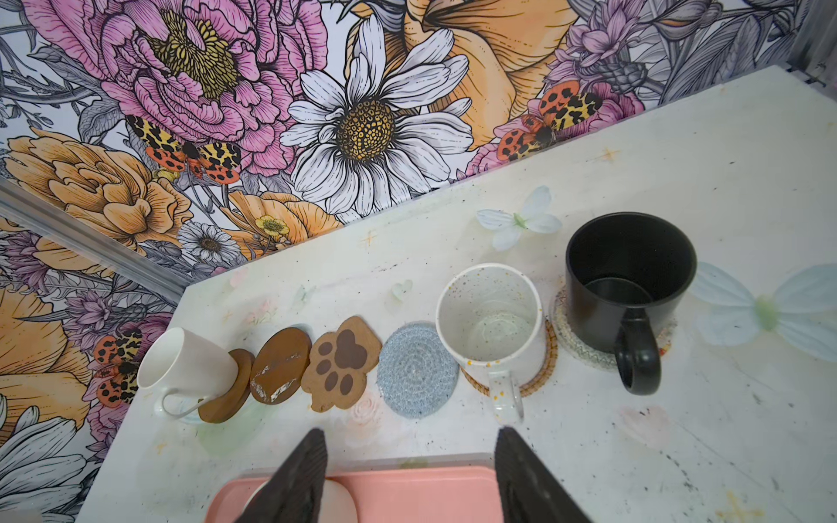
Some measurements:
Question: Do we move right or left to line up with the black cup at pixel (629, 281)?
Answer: Right.

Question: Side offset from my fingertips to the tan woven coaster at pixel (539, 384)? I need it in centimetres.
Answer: Right 13.2 centimetres.

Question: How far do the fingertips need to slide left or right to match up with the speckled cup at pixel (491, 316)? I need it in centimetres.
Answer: Right 9.6 centimetres.

